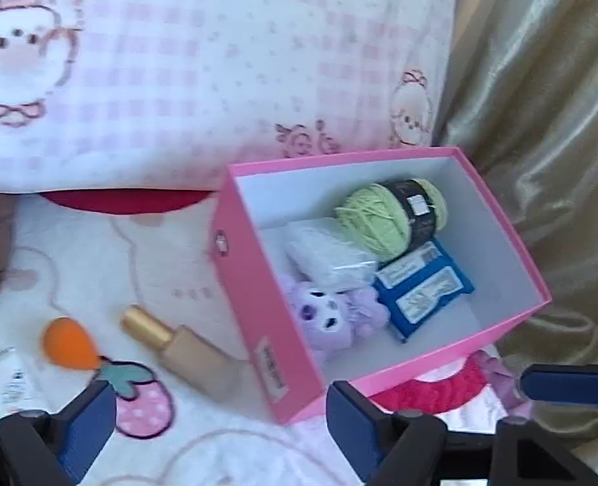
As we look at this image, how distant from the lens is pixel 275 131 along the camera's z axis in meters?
0.493

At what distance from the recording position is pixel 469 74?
0.717 meters

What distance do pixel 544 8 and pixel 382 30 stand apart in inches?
12.04

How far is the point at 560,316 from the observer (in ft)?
2.439

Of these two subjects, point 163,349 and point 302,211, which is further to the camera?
point 302,211

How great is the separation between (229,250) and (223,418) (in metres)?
0.146

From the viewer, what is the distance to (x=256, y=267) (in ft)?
1.231

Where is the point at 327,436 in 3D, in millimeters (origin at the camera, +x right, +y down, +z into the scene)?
(29, 169, 401)

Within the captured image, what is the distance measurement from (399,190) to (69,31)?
352 mm

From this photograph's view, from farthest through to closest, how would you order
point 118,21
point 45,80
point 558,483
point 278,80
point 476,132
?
1. point 476,132
2. point 278,80
3. point 118,21
4. point 45,80
5. point 558,483

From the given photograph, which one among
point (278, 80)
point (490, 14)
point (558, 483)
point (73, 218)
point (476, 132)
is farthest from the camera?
point (476, 132)

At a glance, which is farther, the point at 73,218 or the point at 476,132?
the point at 476,132

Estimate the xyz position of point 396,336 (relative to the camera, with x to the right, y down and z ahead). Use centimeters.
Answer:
(10.1, 9.3, 48.1)

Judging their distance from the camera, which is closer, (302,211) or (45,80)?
(45,80)

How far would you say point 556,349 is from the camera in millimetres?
739

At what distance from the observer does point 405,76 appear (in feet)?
1.858

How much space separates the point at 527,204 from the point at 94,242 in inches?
26.21

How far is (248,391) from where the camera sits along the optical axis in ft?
1.326

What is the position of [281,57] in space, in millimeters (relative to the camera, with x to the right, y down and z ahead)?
(-13, -189, 468)

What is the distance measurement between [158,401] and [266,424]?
0.094 metres

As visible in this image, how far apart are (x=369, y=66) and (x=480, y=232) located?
22.2 centimetres

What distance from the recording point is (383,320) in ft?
1.496

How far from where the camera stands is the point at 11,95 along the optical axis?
0.992ft
